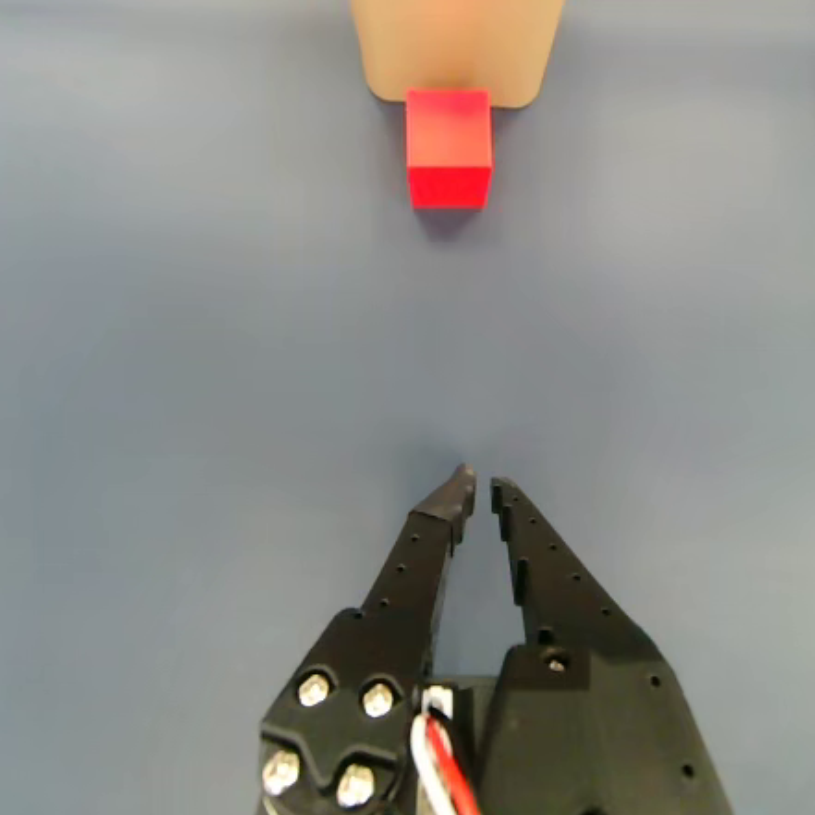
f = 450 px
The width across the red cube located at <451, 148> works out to 30 mm.
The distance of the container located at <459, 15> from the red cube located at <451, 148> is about 44 mm.
